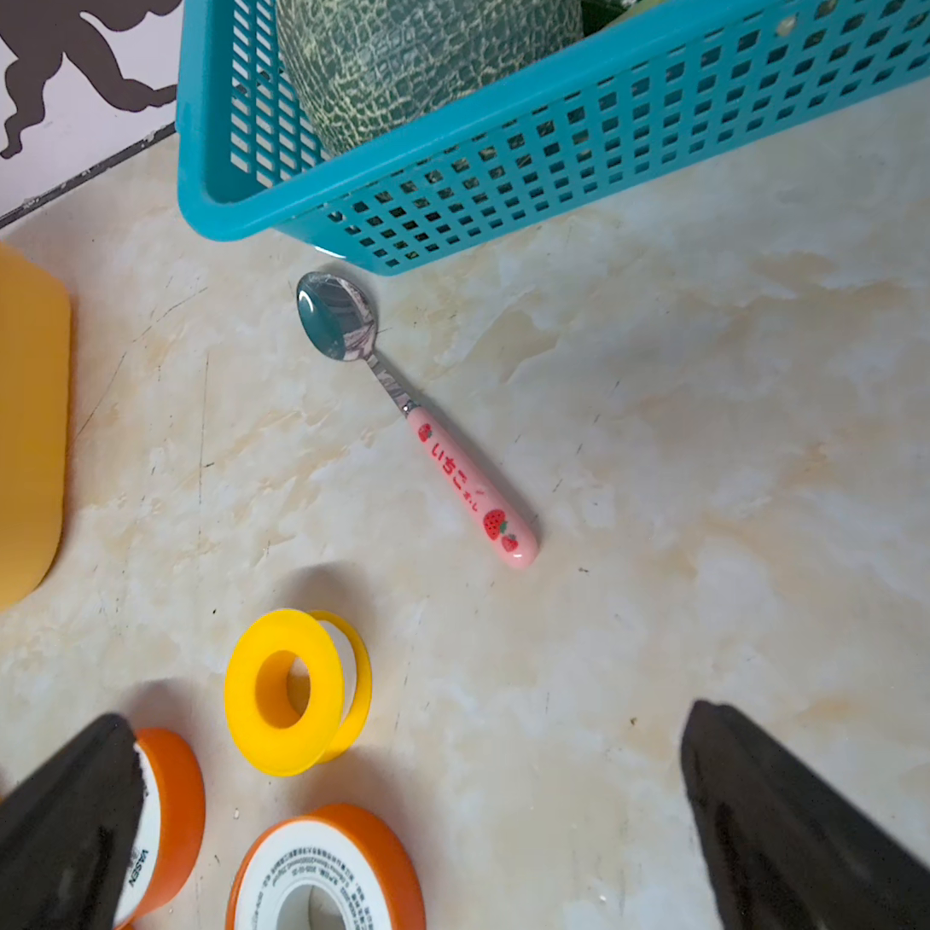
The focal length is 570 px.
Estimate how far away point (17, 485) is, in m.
0.330
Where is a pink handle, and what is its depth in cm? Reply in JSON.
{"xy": [498, 516], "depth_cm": 23.2}
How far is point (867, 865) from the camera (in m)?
0.063
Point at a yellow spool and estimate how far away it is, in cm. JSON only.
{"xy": [288, 737], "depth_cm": 22.8}
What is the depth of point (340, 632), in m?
0.247
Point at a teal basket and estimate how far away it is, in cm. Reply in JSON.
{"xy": [880, 1], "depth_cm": 17.2}
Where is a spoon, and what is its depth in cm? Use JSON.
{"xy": [334, 310], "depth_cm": 28.6}
